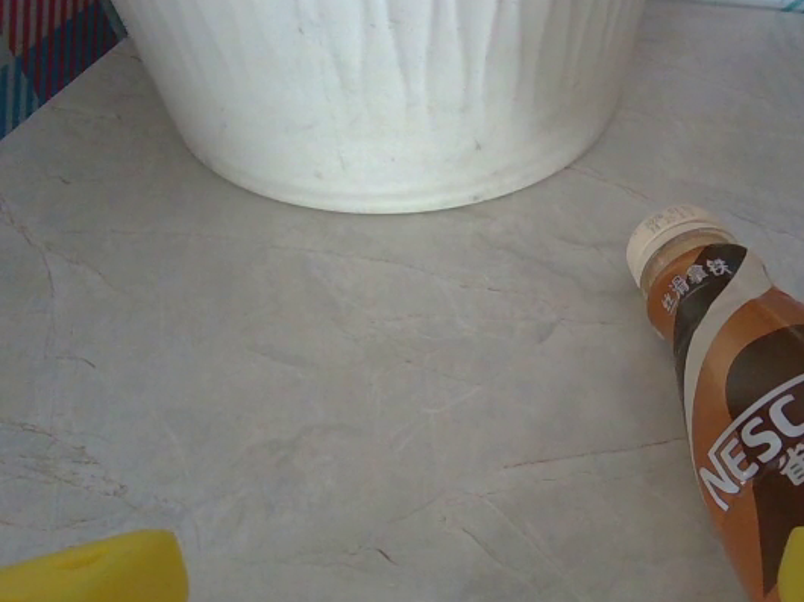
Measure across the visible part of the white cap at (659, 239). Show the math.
Physical size ≈ 2.9 cm
Endpoints: (628, 262), (702, 210)
Size in the image = √((702 − 628)² + (262 − 210)²) = 90 px
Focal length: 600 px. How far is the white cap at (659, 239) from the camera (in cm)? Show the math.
Depth = focal length × physical size ÷ size in the image = 600 × 2.9 ÷ 90 = 19.3 cm
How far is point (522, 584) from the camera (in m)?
0.15
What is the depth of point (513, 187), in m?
0.24
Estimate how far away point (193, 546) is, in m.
0.15
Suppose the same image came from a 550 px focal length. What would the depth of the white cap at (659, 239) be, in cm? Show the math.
Depth = focal length × physical size ÷ size in the image = 550 × 2.9 ÷ 90 = 17.7 cm
